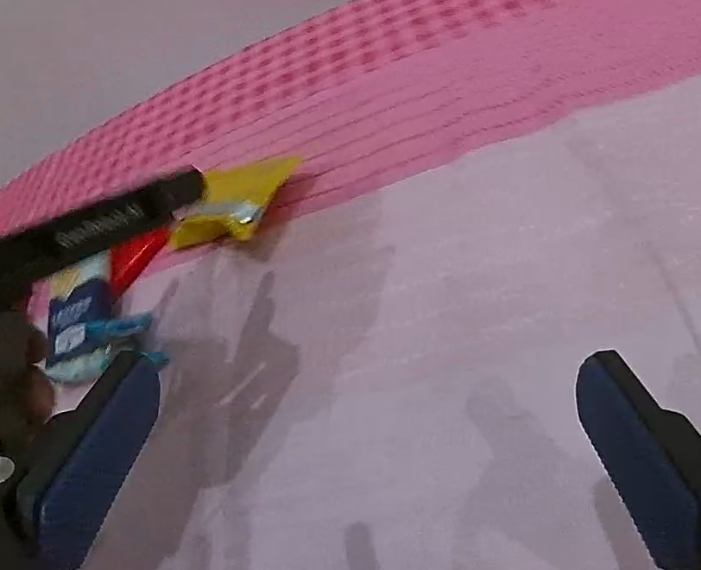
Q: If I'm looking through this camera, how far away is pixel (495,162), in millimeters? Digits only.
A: 290
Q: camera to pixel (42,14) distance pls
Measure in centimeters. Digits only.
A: 47.2
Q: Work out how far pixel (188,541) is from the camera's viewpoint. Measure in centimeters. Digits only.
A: 23.4
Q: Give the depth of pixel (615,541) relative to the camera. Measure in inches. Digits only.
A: 6.4
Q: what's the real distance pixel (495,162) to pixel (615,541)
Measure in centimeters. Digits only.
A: 21.1
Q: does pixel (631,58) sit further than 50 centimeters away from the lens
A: no
